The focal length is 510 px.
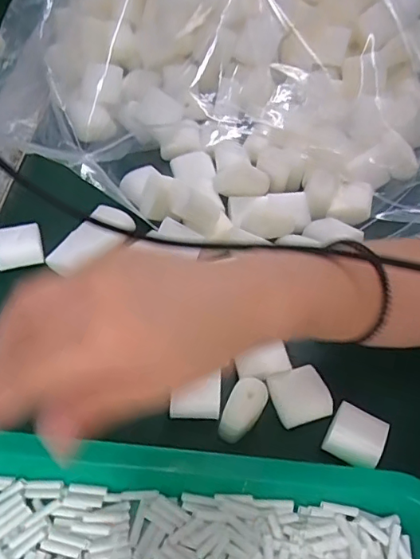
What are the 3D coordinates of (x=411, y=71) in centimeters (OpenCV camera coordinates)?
(18.8, -19.4, 47.6)

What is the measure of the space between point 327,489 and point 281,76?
320mm

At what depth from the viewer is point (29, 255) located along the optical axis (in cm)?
38.0

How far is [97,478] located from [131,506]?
2.6 centimetres

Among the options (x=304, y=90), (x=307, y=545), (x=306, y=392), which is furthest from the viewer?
(x=304, y=90)

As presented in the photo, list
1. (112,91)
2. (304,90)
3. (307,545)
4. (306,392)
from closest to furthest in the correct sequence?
(307,545) < (306,392) < (304,90) < (112,91)

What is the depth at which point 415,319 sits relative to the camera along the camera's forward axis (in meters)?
0.315

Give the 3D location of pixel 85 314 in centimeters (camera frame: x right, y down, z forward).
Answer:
(-5.0, 1.4, 20.4)

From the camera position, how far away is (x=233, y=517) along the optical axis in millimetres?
294

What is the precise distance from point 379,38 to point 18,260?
1.330 feet

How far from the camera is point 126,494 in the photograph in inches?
11.94

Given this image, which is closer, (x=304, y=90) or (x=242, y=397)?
(x=242, y=397)

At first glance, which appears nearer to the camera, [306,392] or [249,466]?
[249,466]

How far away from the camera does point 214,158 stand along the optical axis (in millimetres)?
429

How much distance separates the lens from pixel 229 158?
0.424 metres

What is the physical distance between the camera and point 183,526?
0.294 meters

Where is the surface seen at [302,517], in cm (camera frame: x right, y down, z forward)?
(5.5, 14.3, 30.0)

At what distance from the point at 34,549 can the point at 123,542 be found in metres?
0.050

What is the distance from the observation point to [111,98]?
475 millimetres

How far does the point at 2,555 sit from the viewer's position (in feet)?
0.910

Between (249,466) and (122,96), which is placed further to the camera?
(122,96)

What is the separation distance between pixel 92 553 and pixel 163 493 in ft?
0.166

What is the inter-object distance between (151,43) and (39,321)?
0.366m
